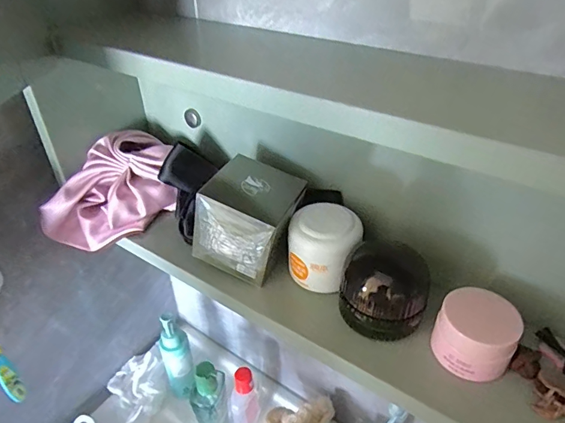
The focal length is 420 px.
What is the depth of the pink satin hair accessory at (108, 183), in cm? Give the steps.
Edges: (39, 207), (175, 207)
Real size ≈ 13.5 cm
Apparent size = 175 - 39 = 136 px
Distance from the camera = focal length · real size / apparent size = 420 · 13.5 / 136 = 41.7 cm
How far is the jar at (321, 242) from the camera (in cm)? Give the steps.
Edges: (325, 202), (325, 294)
Real size ≈ 7.5 cm
Apparent size = 294 - 202 = 92 px
Distance from the camera = focal length · real size / apparent size = 420 · 7.5 / 92 = 34.2 cm
